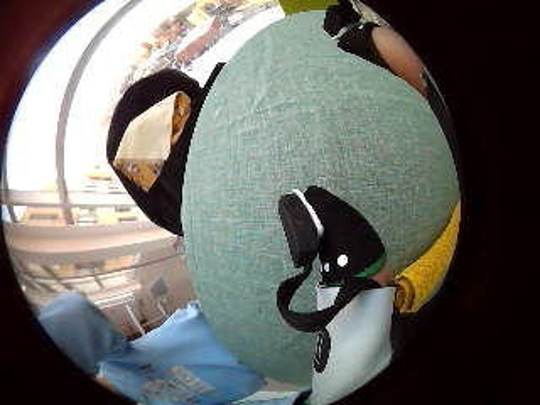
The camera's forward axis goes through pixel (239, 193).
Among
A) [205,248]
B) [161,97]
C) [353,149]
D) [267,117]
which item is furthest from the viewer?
[161,97]

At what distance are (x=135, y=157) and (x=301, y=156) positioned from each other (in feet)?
1.458

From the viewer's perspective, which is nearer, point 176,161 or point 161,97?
point 176,161

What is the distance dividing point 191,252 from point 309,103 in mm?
260

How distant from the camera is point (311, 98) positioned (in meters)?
0.102

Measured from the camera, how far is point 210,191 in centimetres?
17.3

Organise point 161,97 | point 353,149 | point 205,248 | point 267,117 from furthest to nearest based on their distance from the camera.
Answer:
1. point 161,97
2. point 205,248
3. point 267,117
4. point 353,149

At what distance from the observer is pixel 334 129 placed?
93 mm

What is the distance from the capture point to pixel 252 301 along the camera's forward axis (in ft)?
0.457

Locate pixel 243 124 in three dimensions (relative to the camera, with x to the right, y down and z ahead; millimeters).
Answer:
(5, -83, 144)

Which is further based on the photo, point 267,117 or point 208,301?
point 208,301

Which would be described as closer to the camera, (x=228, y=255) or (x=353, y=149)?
(x=353, y=149)

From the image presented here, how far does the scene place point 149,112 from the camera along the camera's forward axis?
1.026 ft

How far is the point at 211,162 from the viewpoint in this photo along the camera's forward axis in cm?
17.2

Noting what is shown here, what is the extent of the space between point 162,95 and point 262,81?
1.313 ft

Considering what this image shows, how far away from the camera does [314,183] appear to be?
0.349ft

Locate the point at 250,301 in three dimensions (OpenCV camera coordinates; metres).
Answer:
(0.015, 0.142, 0.141)

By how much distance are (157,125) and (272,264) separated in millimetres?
435

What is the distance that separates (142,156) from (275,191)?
41.1cm

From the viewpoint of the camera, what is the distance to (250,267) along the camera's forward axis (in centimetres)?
14.1

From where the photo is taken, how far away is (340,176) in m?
0.094

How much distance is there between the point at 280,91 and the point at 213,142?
10.6 cm

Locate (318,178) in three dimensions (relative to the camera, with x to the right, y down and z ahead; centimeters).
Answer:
(6.9, -1.4, 10.5)
